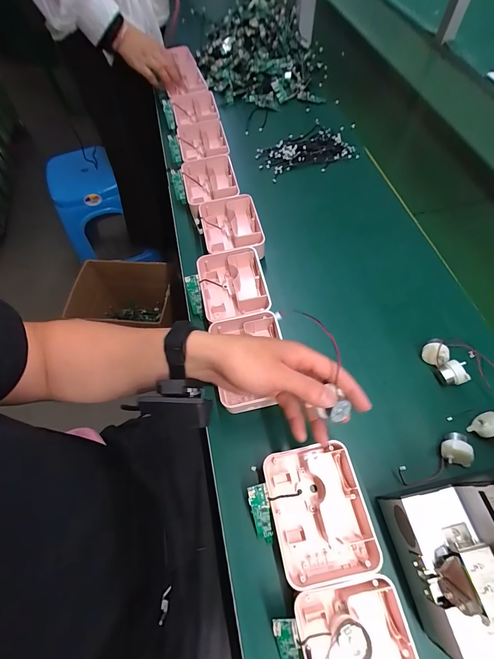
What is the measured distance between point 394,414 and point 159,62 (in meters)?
0.922

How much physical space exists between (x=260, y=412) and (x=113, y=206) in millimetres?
1044

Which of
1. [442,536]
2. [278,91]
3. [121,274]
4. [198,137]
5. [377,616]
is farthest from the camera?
[121,274]

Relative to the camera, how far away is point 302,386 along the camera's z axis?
27.7 centimetres

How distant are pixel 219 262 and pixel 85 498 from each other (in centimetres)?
36.9

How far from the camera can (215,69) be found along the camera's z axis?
807mm

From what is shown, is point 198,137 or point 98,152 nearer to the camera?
point 198,137

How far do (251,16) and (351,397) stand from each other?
94.0 centimetres

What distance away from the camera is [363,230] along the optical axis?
58.1cm

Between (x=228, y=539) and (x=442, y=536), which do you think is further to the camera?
(x=228, y=539)

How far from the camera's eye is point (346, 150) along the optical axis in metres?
0.660

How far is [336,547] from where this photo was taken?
34.6 centimetres

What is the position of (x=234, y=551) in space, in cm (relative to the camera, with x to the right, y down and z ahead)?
(-1.4, 26.6, 37.2)

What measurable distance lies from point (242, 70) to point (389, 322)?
2.386 feet

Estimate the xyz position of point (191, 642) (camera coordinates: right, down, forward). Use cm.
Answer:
(-7.0, 39.1, 38.8)

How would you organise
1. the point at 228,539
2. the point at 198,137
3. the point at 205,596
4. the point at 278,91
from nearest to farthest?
the point at 228,539
the point at 205,596
the point at 198,137
the point at 278,91

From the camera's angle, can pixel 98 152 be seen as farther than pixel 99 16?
Yes

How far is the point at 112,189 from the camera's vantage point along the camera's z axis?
1.117 meters

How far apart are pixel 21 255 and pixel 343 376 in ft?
6.099

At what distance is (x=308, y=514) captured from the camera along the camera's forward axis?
364 millimetres

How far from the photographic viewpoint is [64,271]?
166.3 centimetres

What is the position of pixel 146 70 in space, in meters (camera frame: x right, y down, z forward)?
(-0.245, -0.634, 0.759)

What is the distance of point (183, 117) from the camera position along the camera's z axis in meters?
0.747
